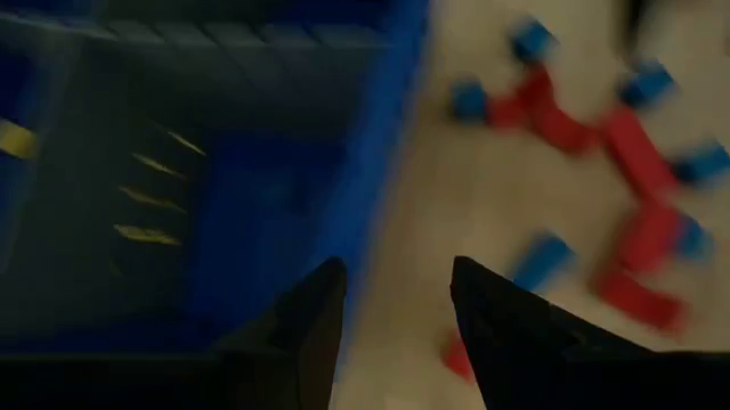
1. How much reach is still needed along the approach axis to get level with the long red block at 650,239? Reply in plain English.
It's 0.179m.
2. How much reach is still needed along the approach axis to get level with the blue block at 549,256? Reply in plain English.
It's 0.197m.
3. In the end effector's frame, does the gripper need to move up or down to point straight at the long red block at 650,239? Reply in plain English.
It's down.
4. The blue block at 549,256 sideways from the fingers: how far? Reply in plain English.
Approximately 0.151m right.
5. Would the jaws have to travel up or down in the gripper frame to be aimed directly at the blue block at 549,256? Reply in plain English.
The gripper should go down.
